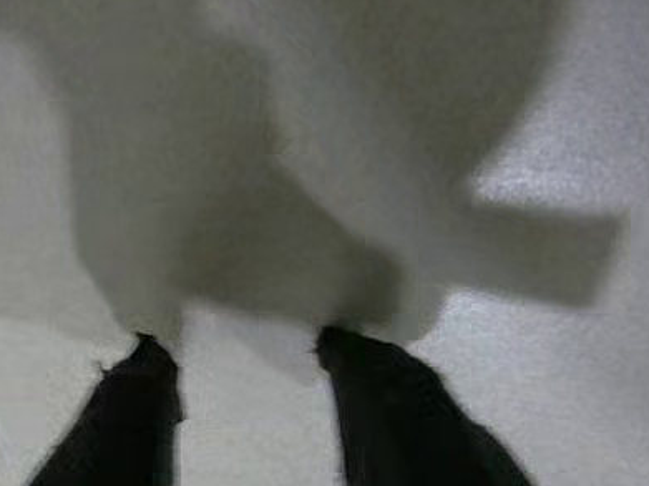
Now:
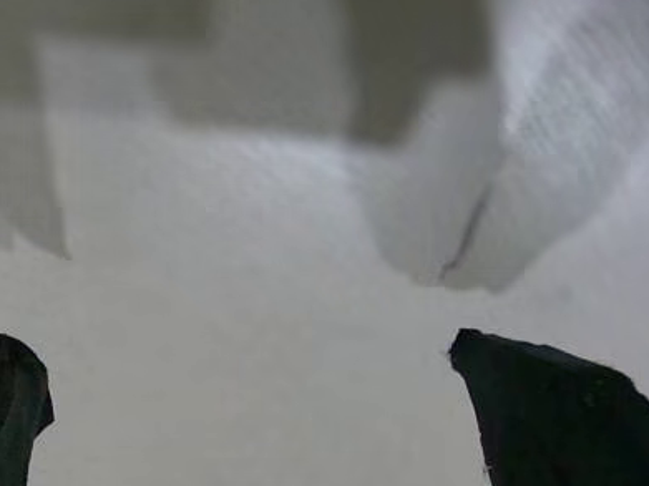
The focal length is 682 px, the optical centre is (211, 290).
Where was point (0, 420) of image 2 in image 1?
on the gripper
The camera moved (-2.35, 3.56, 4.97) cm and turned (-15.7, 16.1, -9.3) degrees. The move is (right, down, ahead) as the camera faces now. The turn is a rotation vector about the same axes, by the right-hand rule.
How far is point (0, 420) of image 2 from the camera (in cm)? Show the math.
Match in image 1: it moves with the camera, so can't triangulate
Estimated depth ≈ 8.2 cm
